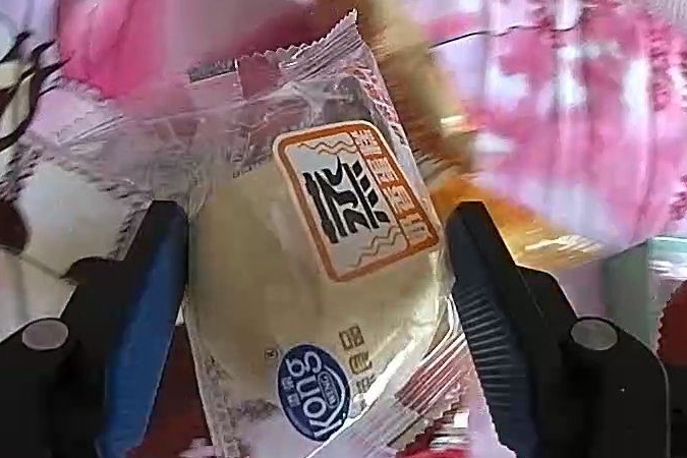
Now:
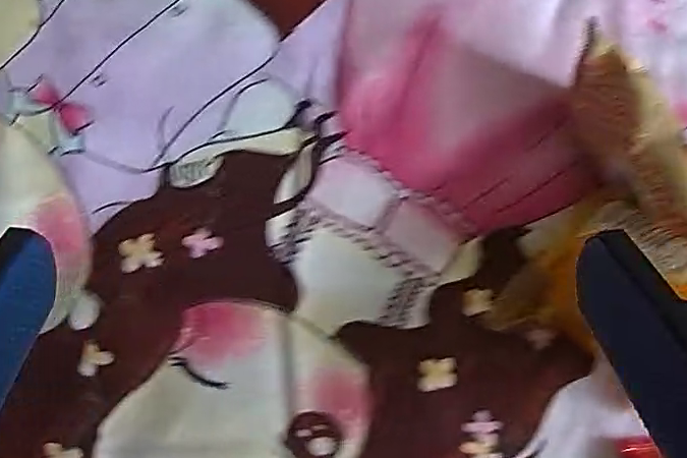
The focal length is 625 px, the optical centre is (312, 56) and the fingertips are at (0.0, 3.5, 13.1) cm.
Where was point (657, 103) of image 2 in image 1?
[397, 13]
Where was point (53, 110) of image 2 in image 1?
out of view
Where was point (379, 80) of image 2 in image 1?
[100, 7]
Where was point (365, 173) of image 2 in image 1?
[87, 103]
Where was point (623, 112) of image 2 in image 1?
[358, 24]
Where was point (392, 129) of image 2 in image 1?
[114, 56]
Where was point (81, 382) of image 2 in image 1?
out of view
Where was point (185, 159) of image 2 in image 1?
out of view
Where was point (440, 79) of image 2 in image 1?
[165, 2]
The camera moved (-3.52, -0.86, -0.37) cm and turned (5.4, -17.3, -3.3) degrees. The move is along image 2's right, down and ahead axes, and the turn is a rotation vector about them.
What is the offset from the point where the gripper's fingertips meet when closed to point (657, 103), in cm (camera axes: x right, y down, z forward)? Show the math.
Match in image 1: (397, 13)
Lens distortion: too large to triangulate
Depth by eye ~ 20.9 cm
Right of the camera ~ 13.0 cm
Down from the camera ~ 1.8 cm
Offset = (right, down, depth) - fingertips = (13.0, 1.8, 20.9) - (0.0, 3.5, 13.1) = (13.0, -1.7, 7.8) cm
Between the fingers? no
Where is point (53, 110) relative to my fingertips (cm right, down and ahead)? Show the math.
Match in image 1: out of view, so can't triangulate
Depth by eye ~ 21.6 cm
Right of the camera ~ -9.5 cm
Down from the camera ~ 2.0 cm
Offset = (right, down, depth) - fingertips = (-9.5, 2.0, 21.6) - (0.0, 3.5, 13.1) = (-9.5, -1.5, 8.5) cm
Between the fingers? no
